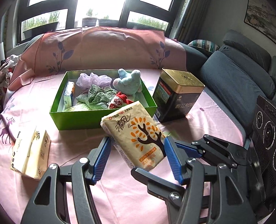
> How much extra depth does the spot at pixel x=153, y=27 have over the green box at x=84, y=120?
89.7 centimeters
> Calculate the distance from the blue plush at x=129, y=82 to the green knit cloth at x=99, y=93.
10.3 centimeters
> Which object has the greater depth, the pink draped backrest at x=102, y=47 or the gold lid at x=184, y=79?
the pink draped backrest
> What is the depth value of the green knit cloth at x=99, y=93?
27.9 centimeters
> The spot at pixel x=220, y=111 nearer to the lens than the blue plush at x=129, y=82?
no
